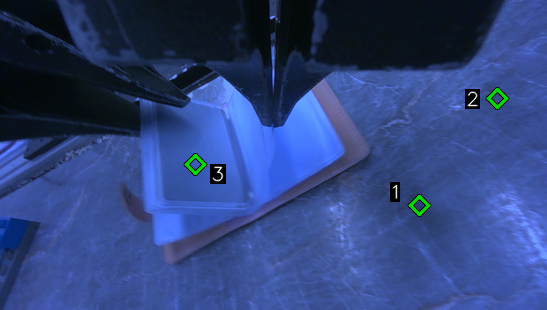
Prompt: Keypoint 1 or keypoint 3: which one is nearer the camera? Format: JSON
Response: {"estimate": "keypoint 1"}

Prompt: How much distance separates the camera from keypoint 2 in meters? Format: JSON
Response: {"estimate_m": 0.136}

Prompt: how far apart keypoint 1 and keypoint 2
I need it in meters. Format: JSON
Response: {"estimate_m": 0.065}

